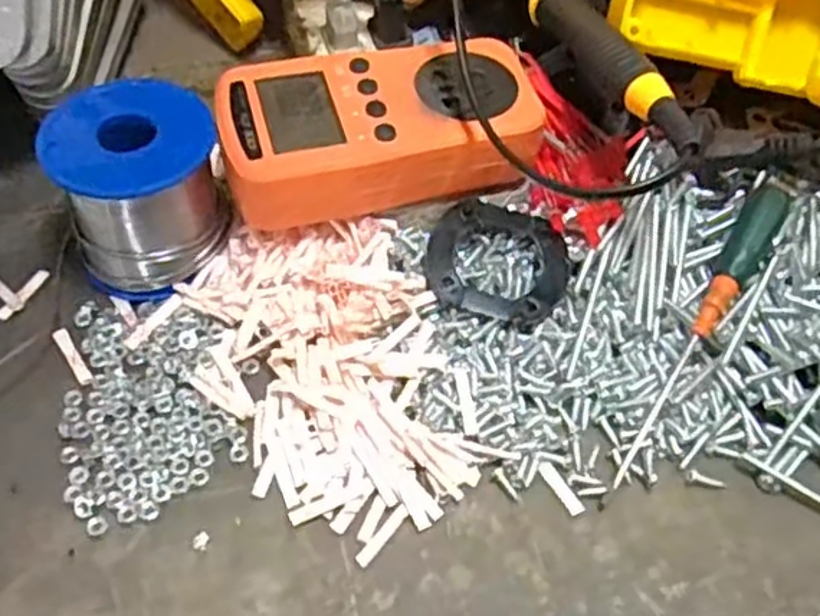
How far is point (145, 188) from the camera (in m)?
0.32
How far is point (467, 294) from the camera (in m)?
0.34
